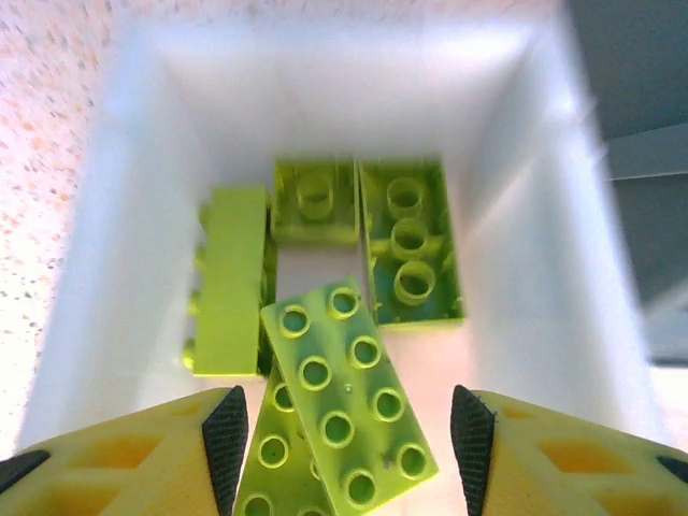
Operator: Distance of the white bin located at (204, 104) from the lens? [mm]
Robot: 176 mm
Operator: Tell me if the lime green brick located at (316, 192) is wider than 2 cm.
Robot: Yes
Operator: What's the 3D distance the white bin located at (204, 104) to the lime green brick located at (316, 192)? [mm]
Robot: 62 mm
